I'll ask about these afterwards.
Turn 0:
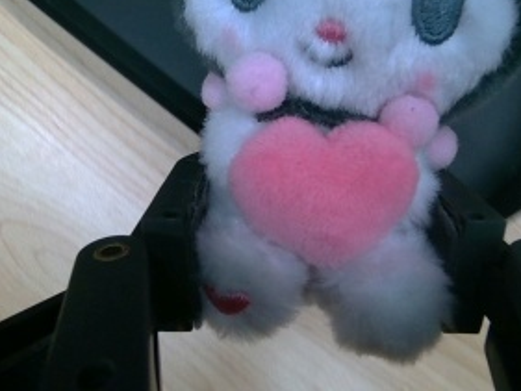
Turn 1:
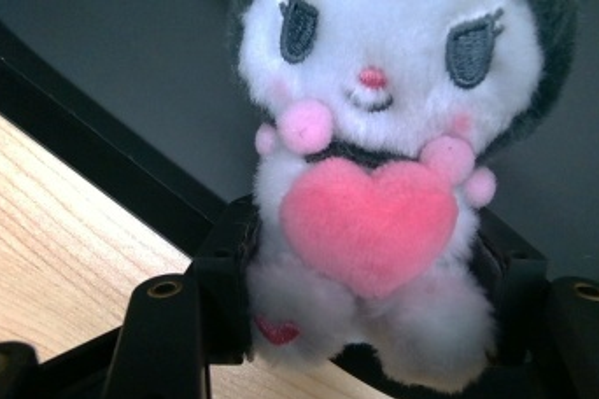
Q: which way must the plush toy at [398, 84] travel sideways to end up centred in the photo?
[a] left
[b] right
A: a
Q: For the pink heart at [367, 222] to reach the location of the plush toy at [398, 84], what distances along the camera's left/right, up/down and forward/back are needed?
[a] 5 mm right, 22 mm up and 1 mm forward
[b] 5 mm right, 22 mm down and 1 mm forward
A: a
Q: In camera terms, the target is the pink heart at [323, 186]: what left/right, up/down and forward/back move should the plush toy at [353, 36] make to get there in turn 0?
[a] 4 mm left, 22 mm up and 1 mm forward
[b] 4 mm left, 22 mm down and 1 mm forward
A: b
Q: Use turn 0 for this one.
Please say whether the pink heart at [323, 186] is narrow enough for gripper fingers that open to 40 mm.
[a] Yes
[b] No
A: a
